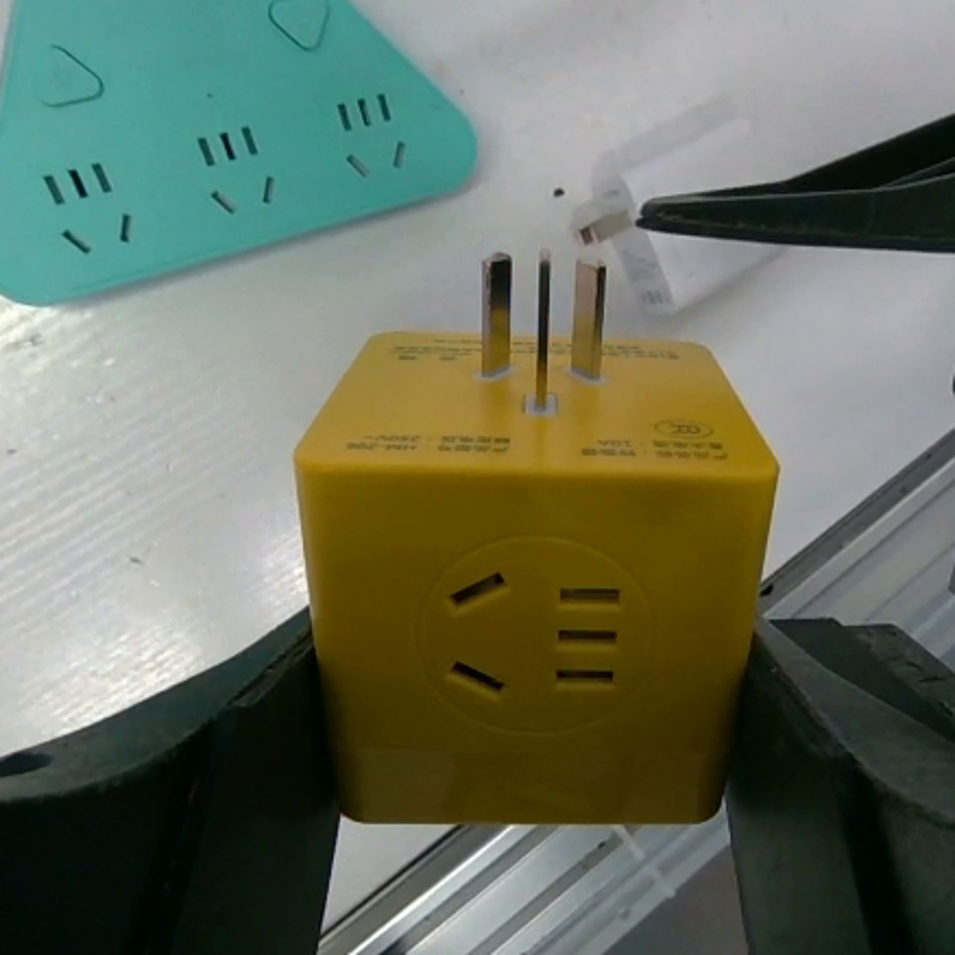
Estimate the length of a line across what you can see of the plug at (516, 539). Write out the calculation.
Actual size ≈ 5.7 cm
Edges: (304, 539), (766, 539)
Apparent size = 766 - 304 = 462 px
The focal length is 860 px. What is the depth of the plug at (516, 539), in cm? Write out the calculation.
Distance from the camera = focal length · actual size / apparent size = 860 · 5.7 / 462 = 10.6 cm
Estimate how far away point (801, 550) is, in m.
0.398
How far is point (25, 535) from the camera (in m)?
0.277
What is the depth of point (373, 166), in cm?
26.6
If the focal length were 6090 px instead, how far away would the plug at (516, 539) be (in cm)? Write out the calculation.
Distance from the camera = focal length · actual size / apparent size = 6090 · 5.7 / 462 = 75.1 cm
